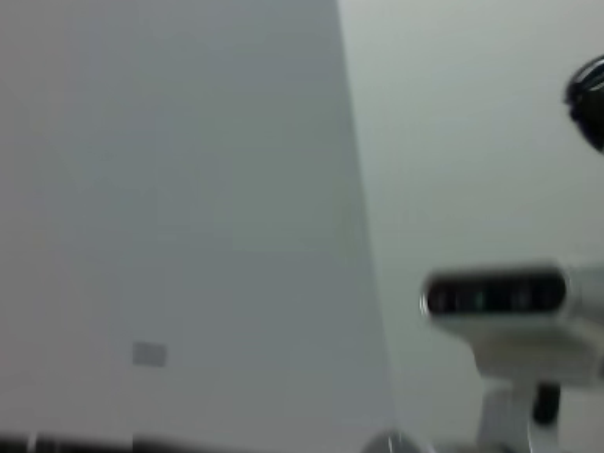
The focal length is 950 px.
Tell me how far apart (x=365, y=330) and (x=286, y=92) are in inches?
8.49

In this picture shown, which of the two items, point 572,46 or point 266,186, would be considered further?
point 572,46

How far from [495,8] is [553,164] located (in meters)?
0.471

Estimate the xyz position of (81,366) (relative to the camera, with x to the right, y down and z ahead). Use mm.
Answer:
(-195, 124, 837)

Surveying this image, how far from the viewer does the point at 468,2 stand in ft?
9.021

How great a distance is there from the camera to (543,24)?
107.94 inches

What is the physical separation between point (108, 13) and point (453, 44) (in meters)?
2.042

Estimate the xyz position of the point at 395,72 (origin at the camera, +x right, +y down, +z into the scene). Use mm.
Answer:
(271, -448, 2784)

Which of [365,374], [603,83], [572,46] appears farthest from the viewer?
[572,46]

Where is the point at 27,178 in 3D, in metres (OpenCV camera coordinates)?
(-0.249, -0.043, 0.845)

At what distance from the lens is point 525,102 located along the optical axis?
2.756m

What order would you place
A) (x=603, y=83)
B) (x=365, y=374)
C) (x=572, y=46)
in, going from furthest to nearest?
1. (x=572, y=46)
2. (x=603, y=83)
3. (x=365, y=374)

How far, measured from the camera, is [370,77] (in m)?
2.791

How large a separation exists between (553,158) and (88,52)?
210.8 centimetres

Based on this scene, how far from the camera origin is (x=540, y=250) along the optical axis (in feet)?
9.062

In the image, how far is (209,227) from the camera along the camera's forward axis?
831 mm

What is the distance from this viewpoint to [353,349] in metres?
0.818

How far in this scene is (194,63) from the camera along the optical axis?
83.5 centimetres

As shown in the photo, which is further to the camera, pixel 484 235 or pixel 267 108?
pixel 484 235

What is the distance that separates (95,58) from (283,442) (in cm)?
37.7

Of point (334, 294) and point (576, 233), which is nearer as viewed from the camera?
point (334, 294)

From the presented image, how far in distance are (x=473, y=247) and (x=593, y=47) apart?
2.124ft

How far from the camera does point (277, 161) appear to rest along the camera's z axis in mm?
827
